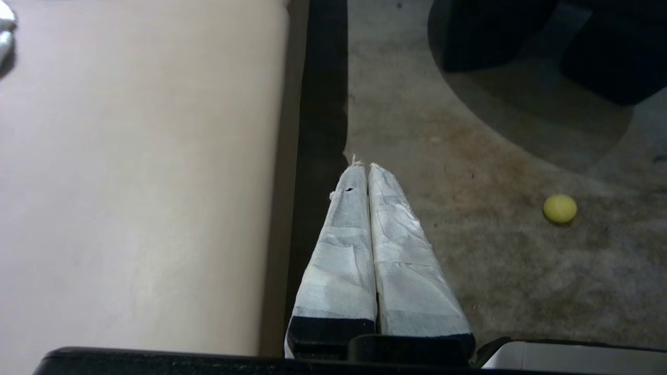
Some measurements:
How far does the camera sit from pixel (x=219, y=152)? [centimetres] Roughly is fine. 38cm
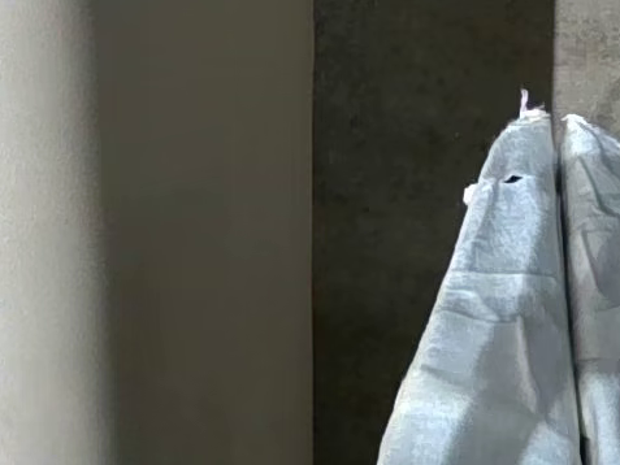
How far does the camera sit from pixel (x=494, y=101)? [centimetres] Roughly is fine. 55cm
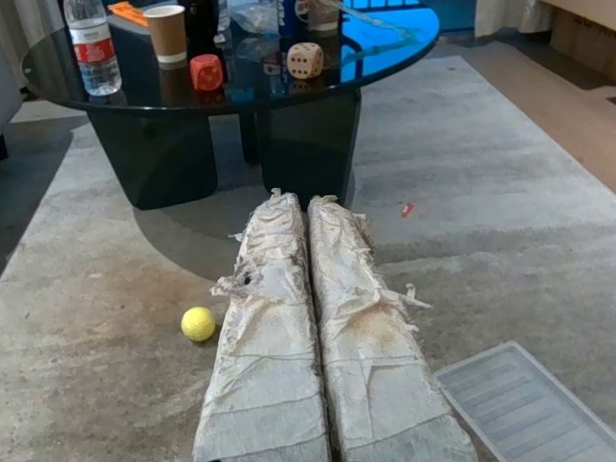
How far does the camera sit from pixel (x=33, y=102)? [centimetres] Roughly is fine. 208cm
